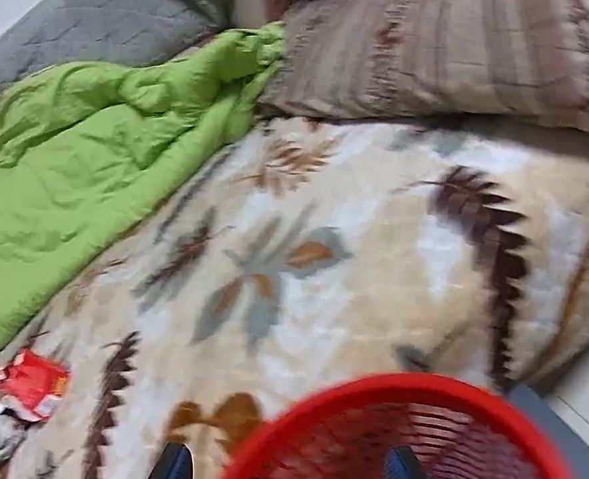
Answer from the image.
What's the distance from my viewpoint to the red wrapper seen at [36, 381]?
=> Roughly 393 millimetres.
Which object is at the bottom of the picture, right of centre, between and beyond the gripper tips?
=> It is a red plastic basket with slotted sides.
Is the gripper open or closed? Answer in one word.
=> Open
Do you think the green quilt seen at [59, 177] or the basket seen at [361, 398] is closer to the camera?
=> The basket.
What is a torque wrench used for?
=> A torque wrench is used to tighten a bolt or nut to a specific torque.
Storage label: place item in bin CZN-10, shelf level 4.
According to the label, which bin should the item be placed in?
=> The item should be placed in bin CZN-10.
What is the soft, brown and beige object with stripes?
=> A striped pillow
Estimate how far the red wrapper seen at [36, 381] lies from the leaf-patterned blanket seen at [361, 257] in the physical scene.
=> Roughly 390 millimetres.
